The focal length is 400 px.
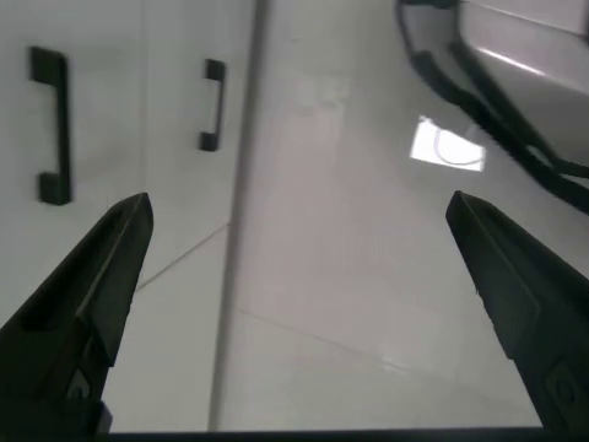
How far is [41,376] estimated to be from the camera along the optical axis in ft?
0.220

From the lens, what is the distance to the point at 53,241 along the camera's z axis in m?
0.308

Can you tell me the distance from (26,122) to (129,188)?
12.4cm

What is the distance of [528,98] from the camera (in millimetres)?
405

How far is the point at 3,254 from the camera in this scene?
0.269 meters

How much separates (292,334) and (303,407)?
0.546ft

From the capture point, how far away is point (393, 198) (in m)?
0.667

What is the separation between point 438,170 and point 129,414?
54.7 cm

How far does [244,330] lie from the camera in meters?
0.832

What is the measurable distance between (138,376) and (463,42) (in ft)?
1.674

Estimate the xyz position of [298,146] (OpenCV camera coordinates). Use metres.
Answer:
(0.005, -0.124, 0.694)

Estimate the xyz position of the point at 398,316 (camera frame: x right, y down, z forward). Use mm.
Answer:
(178, 167, 717)

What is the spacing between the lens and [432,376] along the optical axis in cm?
72.5

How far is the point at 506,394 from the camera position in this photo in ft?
2.263

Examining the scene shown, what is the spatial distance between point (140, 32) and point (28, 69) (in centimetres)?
11.5

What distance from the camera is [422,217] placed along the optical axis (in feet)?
2.165

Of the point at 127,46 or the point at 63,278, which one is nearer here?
the point at 63,278

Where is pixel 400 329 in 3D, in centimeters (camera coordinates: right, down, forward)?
(18.4, 19.1, 72.2)

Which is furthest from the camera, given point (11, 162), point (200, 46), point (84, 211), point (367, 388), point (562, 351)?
point (367, 388)

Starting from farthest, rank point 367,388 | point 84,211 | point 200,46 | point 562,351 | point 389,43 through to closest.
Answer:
point 367,388 > point 389,43 > point 200,46 > point 84,211 > point 562,351

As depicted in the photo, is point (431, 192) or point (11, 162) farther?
point (431, 192)

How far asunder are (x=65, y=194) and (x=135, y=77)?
0.121m

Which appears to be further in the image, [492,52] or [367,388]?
[367,388]
